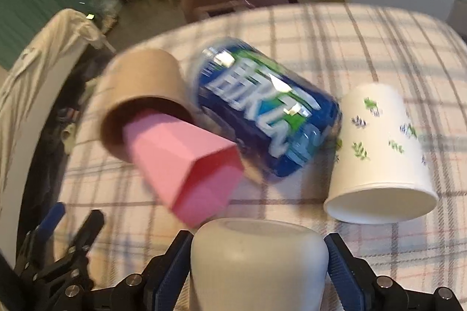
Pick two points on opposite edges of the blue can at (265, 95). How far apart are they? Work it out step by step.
True size ≈ 6.1 cm
Endpoints: (236, 142), (283, 66)
Size in the image = √((283 − 236)² + (142 − 66)²) = 89 px
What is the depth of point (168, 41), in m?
0.29
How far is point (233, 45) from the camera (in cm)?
15.5
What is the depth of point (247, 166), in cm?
19.2
